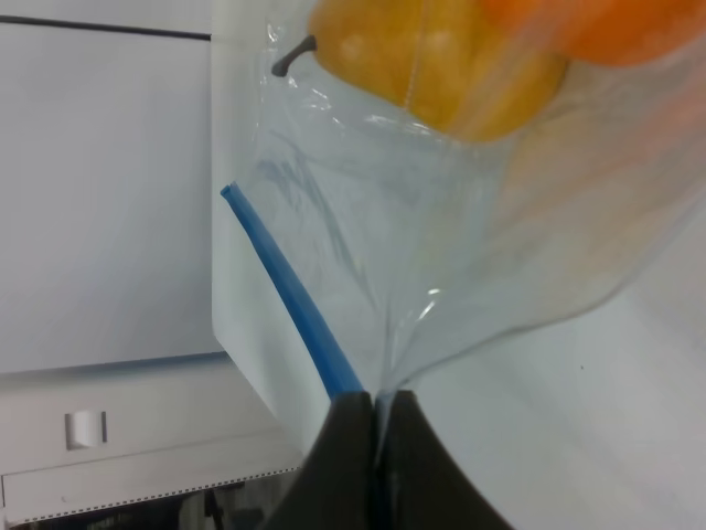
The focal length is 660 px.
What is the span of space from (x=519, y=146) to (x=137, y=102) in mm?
537

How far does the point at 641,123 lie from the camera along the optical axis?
0.224m

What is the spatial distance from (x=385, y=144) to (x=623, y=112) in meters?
0.167

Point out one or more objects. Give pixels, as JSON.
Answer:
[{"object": "orange fruit", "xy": [596, 21]}, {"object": "blue strip", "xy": [292, 294]}]

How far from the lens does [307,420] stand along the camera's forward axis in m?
0.514

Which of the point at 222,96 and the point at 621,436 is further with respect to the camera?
the point at 222,96

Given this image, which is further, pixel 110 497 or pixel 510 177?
pixel 110 497

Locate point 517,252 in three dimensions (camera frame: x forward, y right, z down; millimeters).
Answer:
(281, 71, -7)

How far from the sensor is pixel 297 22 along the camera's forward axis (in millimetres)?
497

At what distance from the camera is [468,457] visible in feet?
1.068

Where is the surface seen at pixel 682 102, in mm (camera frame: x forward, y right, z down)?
(210, 104, -52)

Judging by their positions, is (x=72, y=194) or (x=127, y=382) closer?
(x=72, y=194)

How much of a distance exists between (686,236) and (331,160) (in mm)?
266

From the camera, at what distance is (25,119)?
26.09 inches

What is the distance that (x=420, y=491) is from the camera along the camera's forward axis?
0.084 m

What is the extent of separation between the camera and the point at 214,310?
765 millimetres

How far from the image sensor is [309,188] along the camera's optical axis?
479 millimetres

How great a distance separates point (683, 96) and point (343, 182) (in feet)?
0.802
